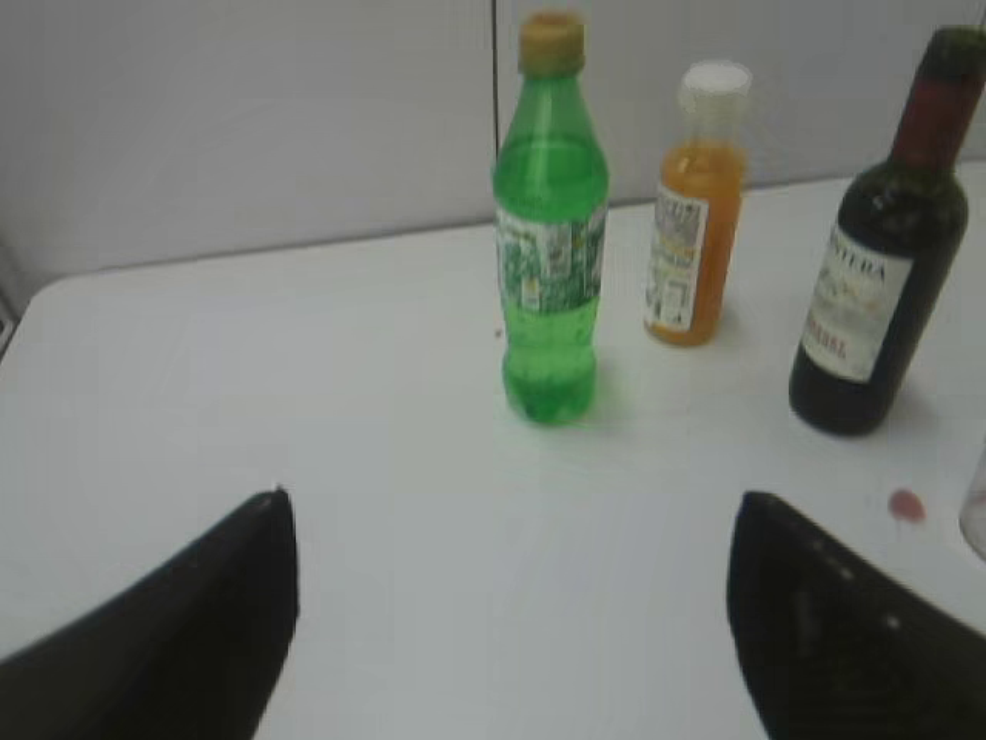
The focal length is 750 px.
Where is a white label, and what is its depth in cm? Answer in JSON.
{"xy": [860, 281], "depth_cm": 40.1}
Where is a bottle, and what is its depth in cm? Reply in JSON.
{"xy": [898, 230], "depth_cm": 37.4}
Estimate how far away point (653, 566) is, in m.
0.397
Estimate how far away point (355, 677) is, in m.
0.352
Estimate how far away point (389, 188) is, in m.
0.669
